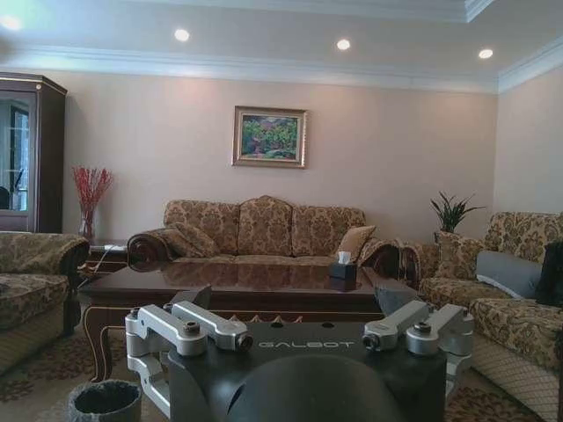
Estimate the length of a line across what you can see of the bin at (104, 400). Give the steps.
Physical span: about 21.7 cm
Edge pixels: (69, 400), (141, 400)
Span in pixels = 141 - 69 = 72 px
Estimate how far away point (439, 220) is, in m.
3.85
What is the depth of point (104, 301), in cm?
164.2
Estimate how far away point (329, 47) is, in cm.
341.8
